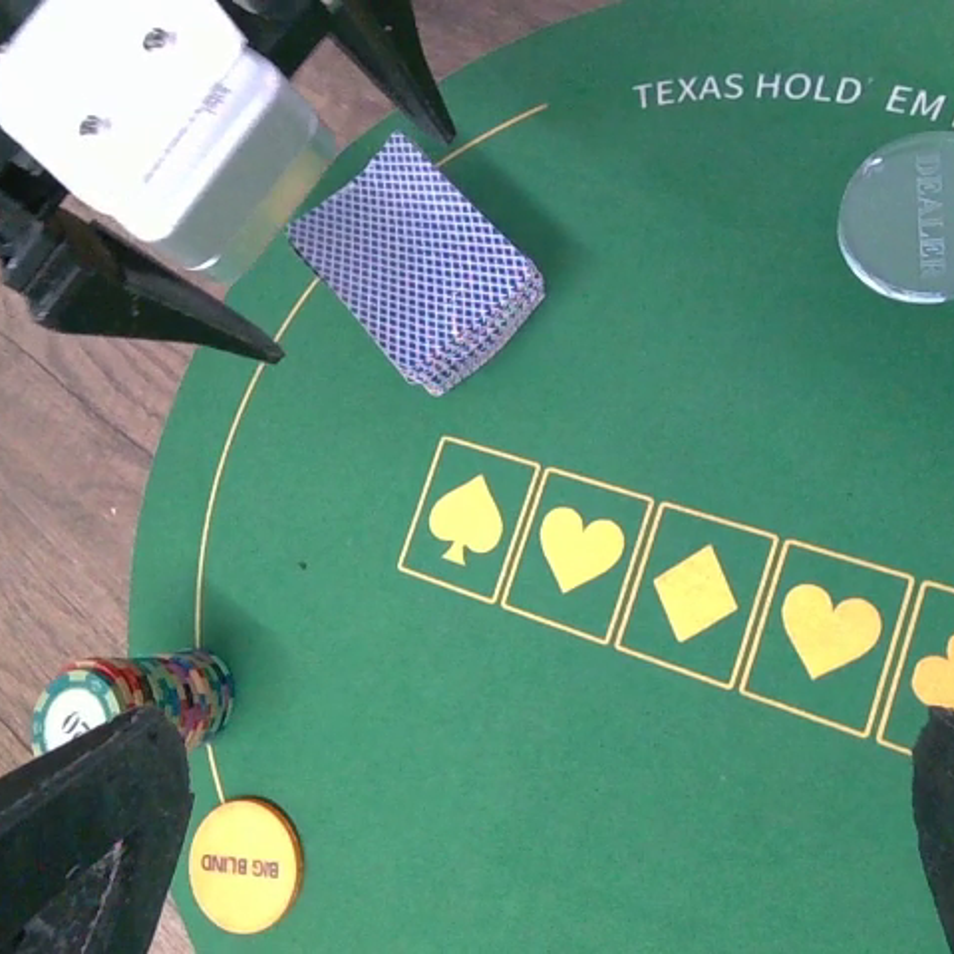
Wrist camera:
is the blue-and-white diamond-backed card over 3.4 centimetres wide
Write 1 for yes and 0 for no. 1
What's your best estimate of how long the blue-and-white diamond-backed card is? 8.9 centimetres
